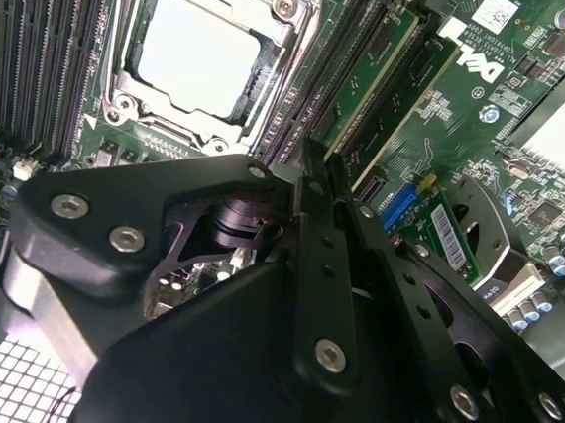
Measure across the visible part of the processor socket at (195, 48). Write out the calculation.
Actual size ≈ 7.2 cm
Endpoints: (122, 36), (297, 65)
Size in the image = √((297 − 122)² + (65 − 36)²) = 177 px
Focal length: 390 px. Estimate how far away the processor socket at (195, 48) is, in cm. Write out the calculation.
Depth = focal length × actual size / size in the image = 390 × 7.2 / 177 = 15.9 cm
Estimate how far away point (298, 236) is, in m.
0.09
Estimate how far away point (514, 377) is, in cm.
8.3
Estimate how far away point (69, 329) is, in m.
0.06
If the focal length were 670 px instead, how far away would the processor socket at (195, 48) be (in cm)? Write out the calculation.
Depth = focal length × actual size / size in the image = 670 × 7.2 / 177 = 27.3 cm
